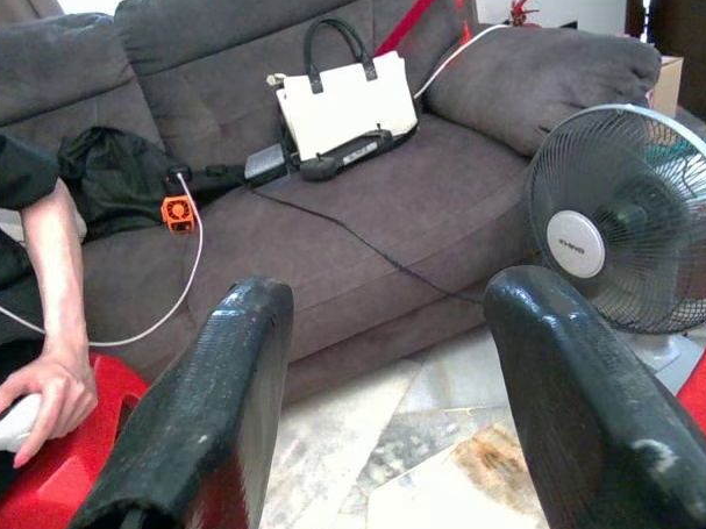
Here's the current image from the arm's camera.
From the lens, the spot at pixel (325, 401) is about 1.06 metres away.
Along the camera's viewing axis, the spot at pixel (575, 97) is 0.78 metres out.
The camera is separated from the spot at pixel (489, 92) by 0.92 metres.
The 3D distance between the spot at pixel (573, 323) and the spot at pixel (593, 373) comes to 0.01 metres.
The z-distance from the camera to the spot at pixel (573, 323) is 0.07 metres.
Looking at the spot at pixel (266, 113) and the spot at pixel (593, 373), the camera sits closer to the spot at pixel (593, 373).
